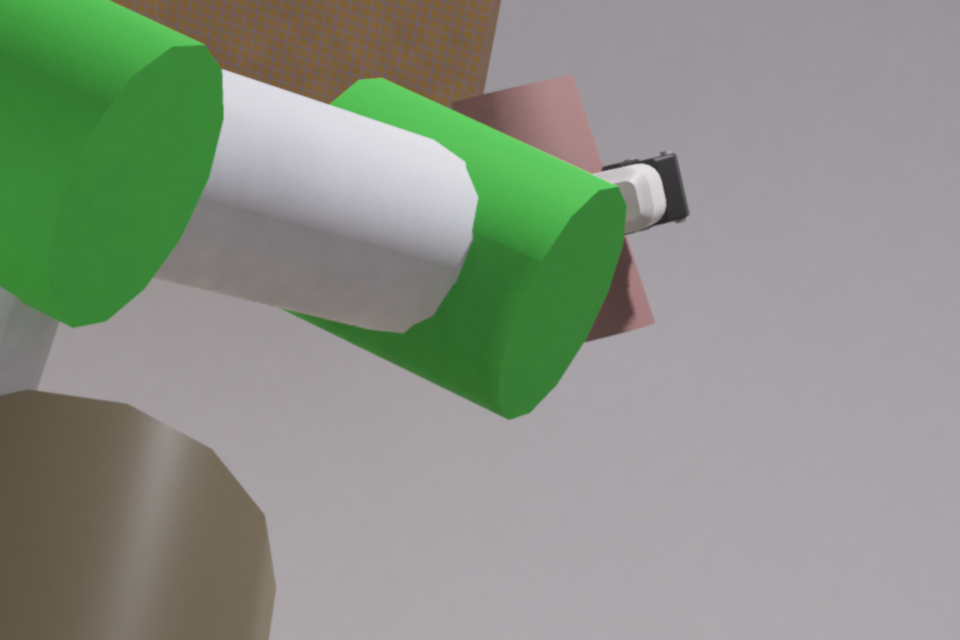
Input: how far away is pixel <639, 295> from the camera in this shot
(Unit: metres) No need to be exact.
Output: Close to 1.4 metres.
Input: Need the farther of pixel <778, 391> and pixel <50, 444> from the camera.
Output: Pixel <778, 391> is farther.
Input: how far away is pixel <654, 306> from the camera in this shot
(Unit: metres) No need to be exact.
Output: Maybe 3.1 metres.
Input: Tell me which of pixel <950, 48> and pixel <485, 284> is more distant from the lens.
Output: Pixel <950, 48> is further.
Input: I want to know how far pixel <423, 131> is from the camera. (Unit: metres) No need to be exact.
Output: Roughly 1.1 metres from the viewpoint.
